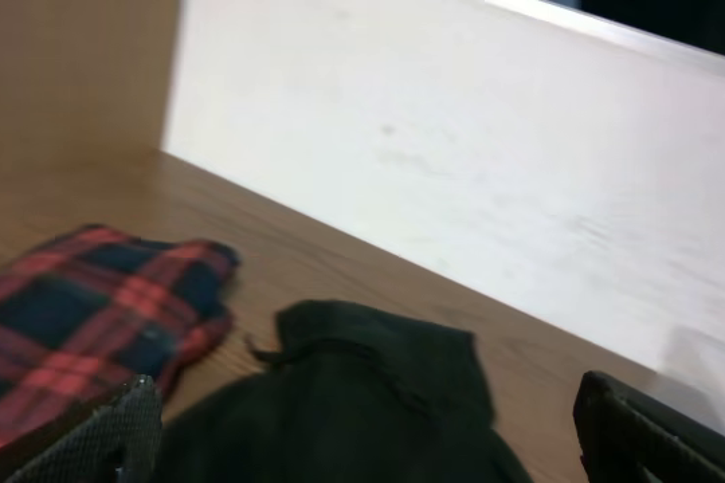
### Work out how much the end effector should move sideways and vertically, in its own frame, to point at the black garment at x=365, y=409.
To line the gripper up with the black garment at x=365, y=409 in its own frame, it should move 0.6cm to the right and 15.8cm down.

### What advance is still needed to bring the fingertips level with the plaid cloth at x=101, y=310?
Along the gripper's pointing direction, the plaid cloth at x=101, y=310 lies ahead of the fingertips by 16.6cm.

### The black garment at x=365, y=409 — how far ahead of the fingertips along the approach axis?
Measured along the approach axis, the fingertips are short of the black garment at x=365, y=409 by 14.2cm.

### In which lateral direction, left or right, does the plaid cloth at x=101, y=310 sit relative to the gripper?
With respect to the fingers, the plaid cloth at x=101, y=310 is located on the left.

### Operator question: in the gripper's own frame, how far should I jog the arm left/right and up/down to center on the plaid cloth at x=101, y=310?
In the tool frame, pointing the fingers straight at the plaid cloth at x=101, y=310 calls for a shift of 16.9cm to the left and 9.4cm down.

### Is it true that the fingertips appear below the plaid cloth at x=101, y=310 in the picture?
Yes.

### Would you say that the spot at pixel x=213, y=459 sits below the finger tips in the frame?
Yes.

